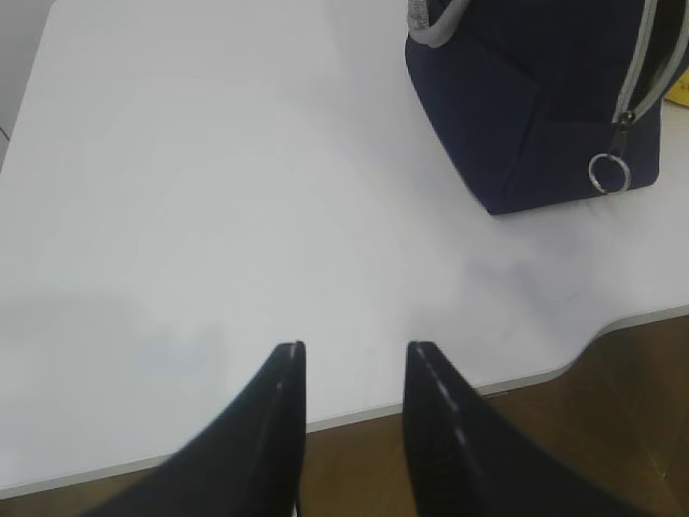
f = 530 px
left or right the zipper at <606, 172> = right
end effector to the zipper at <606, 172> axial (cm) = 28.2
